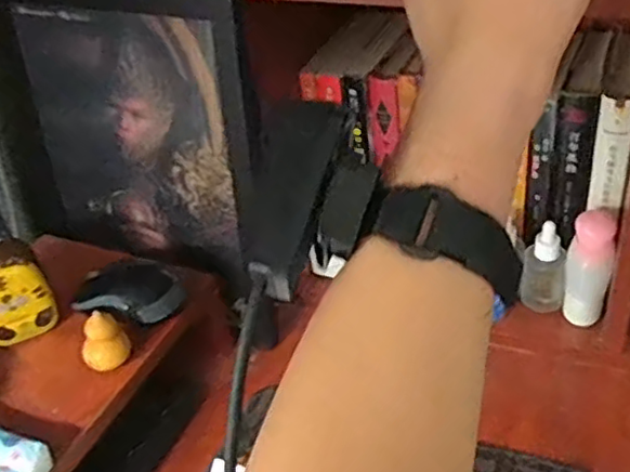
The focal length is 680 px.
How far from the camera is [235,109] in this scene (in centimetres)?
52.8

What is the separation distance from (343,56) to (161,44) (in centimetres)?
15.6

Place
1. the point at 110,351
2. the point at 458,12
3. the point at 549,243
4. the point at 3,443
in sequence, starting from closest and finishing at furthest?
1. the point at 458,12
2. the point at 3,443
3. the point at 110,351
4. the point at 549,243

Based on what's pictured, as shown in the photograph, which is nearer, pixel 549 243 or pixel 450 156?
pixel 450 156

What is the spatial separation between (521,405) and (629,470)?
0.099m

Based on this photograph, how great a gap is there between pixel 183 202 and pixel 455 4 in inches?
14.93

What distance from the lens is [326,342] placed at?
229mm

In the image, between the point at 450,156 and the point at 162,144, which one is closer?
the point at 450,156

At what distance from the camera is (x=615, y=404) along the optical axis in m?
0.564

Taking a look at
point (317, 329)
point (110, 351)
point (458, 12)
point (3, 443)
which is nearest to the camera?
point (317, 329)

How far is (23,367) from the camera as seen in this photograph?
543mm

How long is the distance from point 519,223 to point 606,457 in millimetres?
213

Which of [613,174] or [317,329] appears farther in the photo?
[613,174]

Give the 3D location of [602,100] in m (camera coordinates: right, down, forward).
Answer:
(0.227, -0.107, 0.511)

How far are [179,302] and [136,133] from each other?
5.85 inches

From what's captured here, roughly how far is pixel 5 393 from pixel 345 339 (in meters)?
0.386

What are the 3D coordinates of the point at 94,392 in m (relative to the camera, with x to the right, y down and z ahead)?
(-0.161, 0.115, 0.521)

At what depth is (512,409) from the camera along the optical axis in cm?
57.4

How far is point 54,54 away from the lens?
0.596 metres

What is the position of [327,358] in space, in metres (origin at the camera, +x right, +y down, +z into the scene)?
(0.005, 0.041, 0.226)

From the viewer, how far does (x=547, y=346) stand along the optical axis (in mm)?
619

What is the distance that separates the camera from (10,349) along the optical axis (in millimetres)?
562

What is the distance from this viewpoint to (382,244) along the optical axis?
9.56 inches
